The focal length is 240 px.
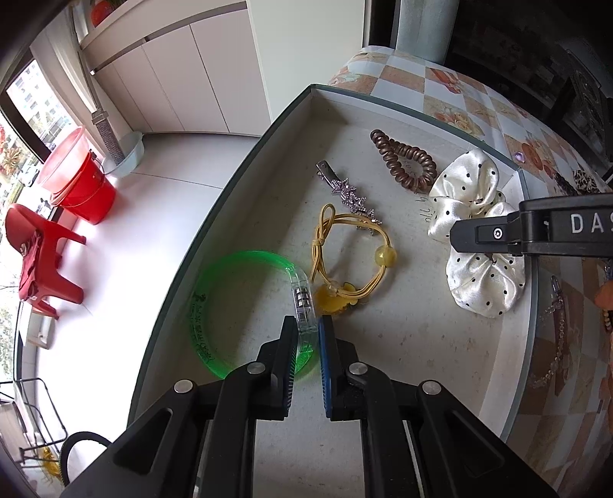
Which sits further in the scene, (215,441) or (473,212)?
(473,212)

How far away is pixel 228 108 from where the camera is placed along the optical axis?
0.756 metres

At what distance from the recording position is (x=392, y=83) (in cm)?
23.2

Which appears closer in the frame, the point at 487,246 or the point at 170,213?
the point at 487,246

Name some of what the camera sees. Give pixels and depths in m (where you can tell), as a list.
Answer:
- shiny metal star clip (351, 197): 0.149 m
- translucent green plastic bangle (215, 306)
- tray (414, 367): 0.120 m
- brown coiled plastic hair tie (405, 161)

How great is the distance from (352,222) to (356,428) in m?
0.125

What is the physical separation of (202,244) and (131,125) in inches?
61.74

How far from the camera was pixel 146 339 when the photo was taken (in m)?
0.689

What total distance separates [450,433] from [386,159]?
0.165 metres

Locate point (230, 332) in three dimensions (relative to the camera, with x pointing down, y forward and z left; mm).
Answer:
(42, 130, 46)

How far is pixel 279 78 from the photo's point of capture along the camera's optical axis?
466 millimetres

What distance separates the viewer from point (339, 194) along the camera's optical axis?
0.499 feet

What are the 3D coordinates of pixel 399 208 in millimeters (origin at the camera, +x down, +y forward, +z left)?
(-37, 155, -63)

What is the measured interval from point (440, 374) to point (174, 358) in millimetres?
163

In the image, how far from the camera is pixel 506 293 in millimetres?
110

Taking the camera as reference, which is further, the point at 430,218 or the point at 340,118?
the point at 340,118

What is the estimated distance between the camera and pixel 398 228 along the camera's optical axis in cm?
15.0

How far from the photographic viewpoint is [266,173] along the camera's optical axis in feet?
0.527
